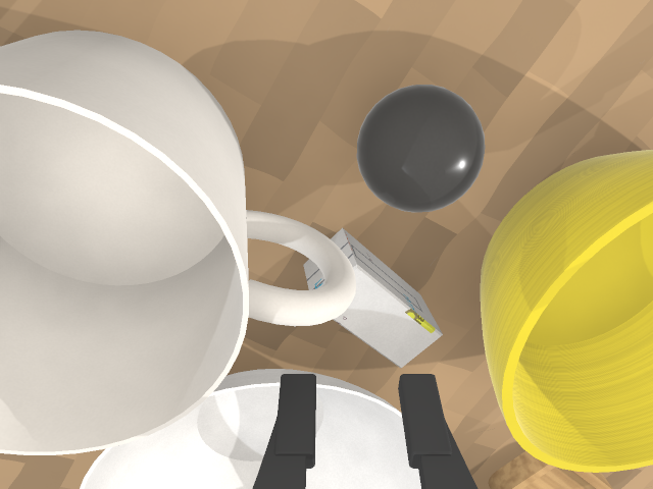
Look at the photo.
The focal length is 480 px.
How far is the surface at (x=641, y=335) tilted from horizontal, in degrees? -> 67°
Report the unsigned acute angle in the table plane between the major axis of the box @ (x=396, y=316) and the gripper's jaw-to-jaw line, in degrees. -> 45°
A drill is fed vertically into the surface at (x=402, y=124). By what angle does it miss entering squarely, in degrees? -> 52°
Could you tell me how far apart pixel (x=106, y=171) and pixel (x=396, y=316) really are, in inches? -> 4.7 inches
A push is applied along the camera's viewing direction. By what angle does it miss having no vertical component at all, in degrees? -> 59°
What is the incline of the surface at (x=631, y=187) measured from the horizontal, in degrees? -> 78°
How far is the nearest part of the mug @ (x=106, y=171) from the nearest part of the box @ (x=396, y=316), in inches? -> 0.3 inches
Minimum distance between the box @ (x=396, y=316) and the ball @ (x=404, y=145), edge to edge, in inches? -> 0.9 inches
